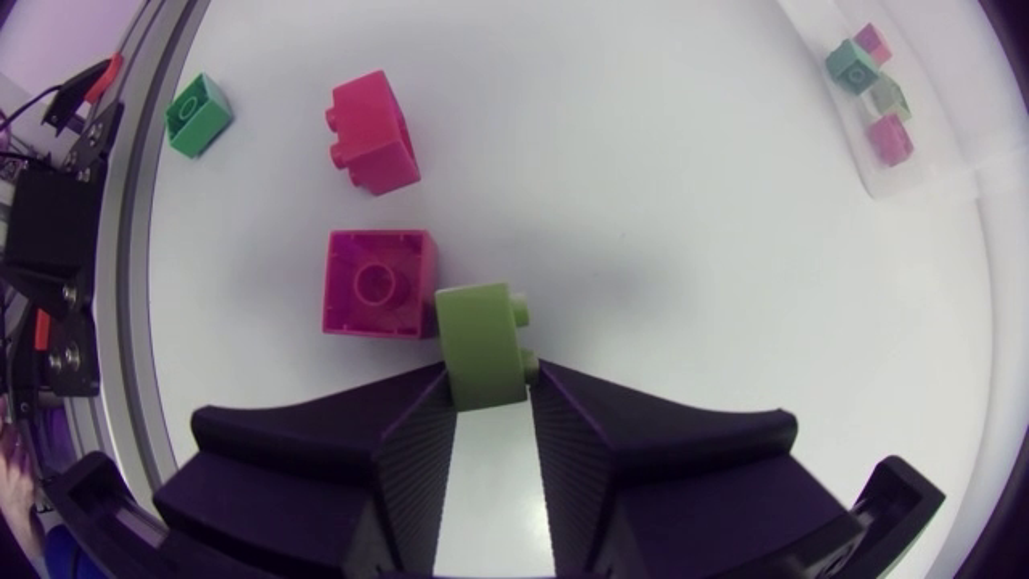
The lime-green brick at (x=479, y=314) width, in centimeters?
About 1.9 cm
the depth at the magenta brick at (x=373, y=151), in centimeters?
About 10.2 cm
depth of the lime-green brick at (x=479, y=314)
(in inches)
About 3.6 in
